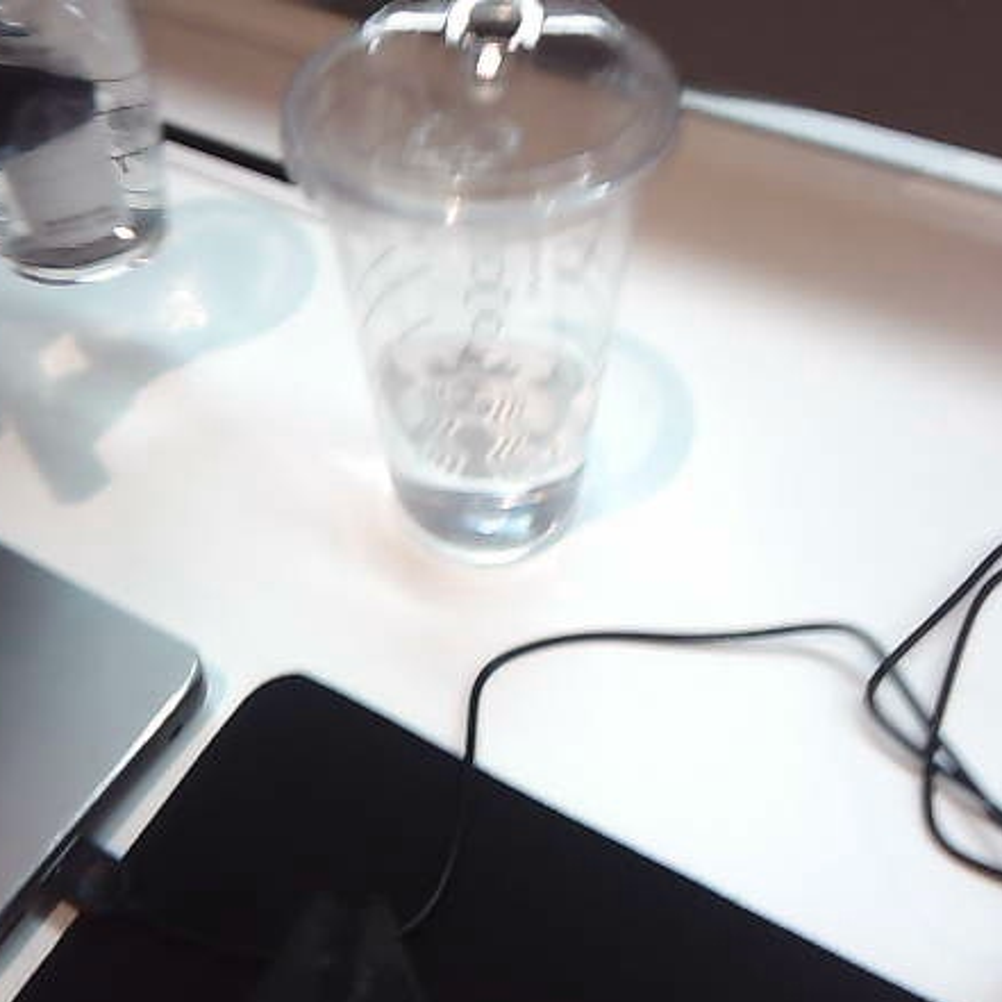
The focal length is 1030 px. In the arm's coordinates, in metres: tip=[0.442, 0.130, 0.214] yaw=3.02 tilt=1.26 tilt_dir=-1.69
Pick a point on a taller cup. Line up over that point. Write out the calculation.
Taller cup: pixel (485, 298)
Going straight down, the gripper lands: below the image
Error right in the image ≈ 0.013 m
Error up in the image ≈ 0.171 m
Image right, in the arm's axes = (cos(yaw), sin(yaw)) = (cos(3.02), sin(3.02)) = (-0.993, 0.121)
Image up, in the arm's axes = (-sin(yaw), cos(yaw)) = (-0.121, -0.993)
Move = error right * image right + error up * image up = 0.013 * (-0.993, 0.121) + 0.171 * (-0.121, -0.993) = (-0.034, -0.168) m
Target = tip + move = (0.442, 0.130) + (-0.034, -0.168) = (0.408, -0.038) m
Length of the move = sqrt((-0.034)^2 + (-0.168)^2) = 0.171 m
Lined up already (within 0.02 m)? 0.171 >= 0.02, so no
